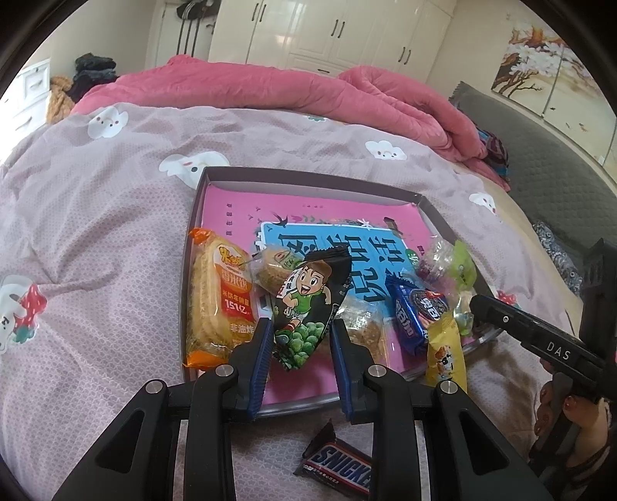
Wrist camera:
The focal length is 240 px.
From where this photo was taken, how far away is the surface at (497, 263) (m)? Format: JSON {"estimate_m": 0.308}
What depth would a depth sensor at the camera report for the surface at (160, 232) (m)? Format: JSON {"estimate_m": 0.179}
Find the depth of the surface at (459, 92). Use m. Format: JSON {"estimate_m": 1.327}
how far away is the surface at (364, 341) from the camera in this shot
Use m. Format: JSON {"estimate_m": 0.143}
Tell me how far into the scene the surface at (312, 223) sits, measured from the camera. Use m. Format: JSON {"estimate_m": 0.245}
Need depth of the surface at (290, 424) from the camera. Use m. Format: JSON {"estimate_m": 0.121}
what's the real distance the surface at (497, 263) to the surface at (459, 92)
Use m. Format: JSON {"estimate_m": 2.088}
